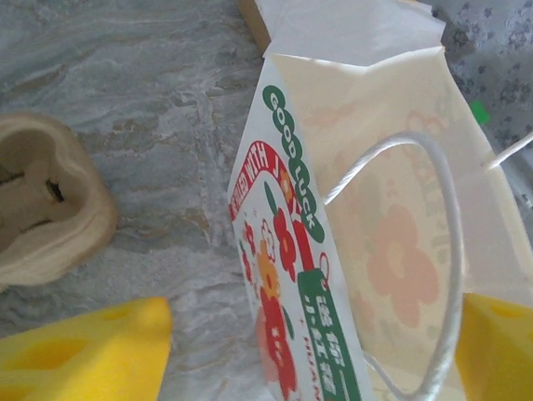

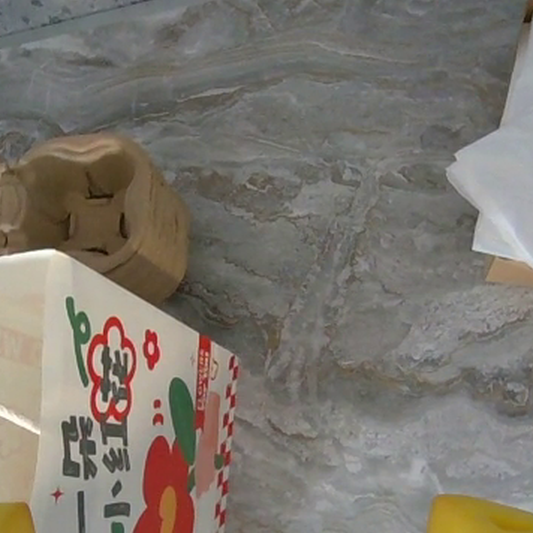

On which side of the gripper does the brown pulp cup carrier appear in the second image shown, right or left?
left
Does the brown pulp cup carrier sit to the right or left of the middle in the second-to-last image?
left
